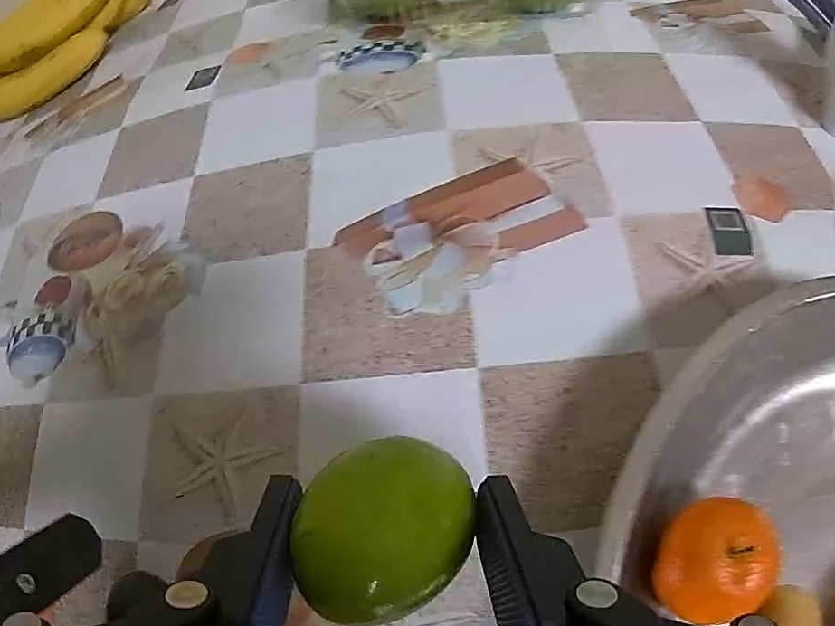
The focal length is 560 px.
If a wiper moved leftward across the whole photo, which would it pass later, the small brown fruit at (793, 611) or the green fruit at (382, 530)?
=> the green fruit
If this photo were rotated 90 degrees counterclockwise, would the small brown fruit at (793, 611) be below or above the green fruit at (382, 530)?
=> above
